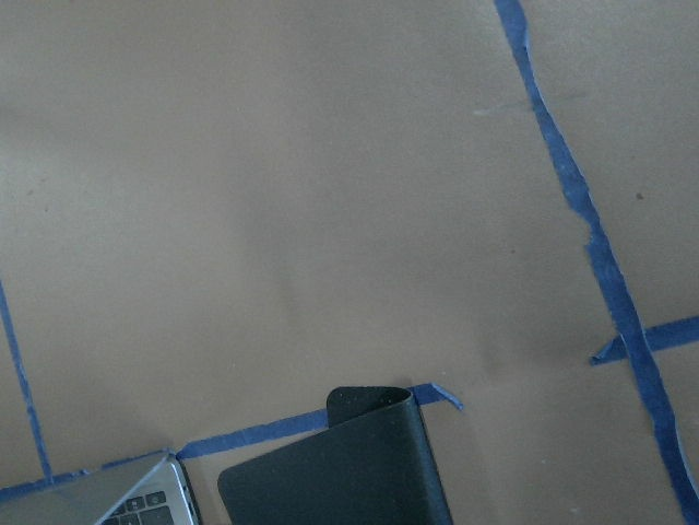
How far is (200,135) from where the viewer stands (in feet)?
0.990

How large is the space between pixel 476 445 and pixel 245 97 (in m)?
0.222

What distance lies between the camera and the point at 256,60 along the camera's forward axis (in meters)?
0.284

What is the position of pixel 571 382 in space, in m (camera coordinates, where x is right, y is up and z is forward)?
(0.098, -0.054, 0.223)

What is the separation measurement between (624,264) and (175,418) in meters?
0.267

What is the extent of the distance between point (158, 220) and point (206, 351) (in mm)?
88

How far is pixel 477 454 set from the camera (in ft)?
0.790

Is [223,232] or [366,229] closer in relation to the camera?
[366,229]

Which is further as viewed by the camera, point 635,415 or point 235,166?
point 235,166

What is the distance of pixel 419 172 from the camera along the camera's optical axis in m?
0.248

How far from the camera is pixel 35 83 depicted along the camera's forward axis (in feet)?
1.184

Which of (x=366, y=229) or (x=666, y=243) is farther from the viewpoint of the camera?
(x=366, y=229)

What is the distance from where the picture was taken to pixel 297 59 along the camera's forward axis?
27.3 cm

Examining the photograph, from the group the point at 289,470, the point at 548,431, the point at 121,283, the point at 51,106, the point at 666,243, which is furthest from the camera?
the point at 51,106

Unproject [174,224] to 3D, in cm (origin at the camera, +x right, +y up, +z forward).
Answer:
(-10.9, 2.2, 31.3)

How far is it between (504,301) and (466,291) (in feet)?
0.057

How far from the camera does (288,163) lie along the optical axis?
0.278m

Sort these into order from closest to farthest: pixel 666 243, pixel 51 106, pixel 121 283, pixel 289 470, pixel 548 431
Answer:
1. pixel 666 243
2. pixel 548 431
3. pixel 289 470
4. pixel 121 283
5. pixel 51 106

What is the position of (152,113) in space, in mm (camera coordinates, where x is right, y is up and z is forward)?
(-125, 93, 317)

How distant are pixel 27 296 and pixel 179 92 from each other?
197mm

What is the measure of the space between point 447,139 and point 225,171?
131 mm

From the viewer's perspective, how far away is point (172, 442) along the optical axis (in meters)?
0.320

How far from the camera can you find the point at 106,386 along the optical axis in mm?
342
